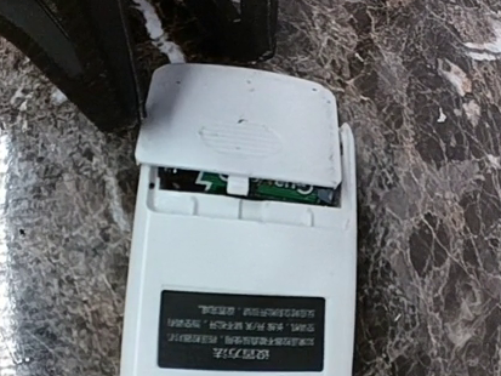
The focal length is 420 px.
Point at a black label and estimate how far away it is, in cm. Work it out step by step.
Location: (208, 330)
Edges: (159, 329), (322, 336)
Size in pixels = sqrt((322 - 159)**2 + (336 - 329)**2) = 163 px
Actual size ~ 3.6 cm
Depth = focal length * actual size / size in pixels = 420 * 3.6 / 163 = 9.3 cm
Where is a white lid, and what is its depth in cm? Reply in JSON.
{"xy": [221, 120], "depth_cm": 9.6}
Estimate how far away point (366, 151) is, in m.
0.121
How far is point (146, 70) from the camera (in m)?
0.121
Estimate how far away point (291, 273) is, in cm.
9.2
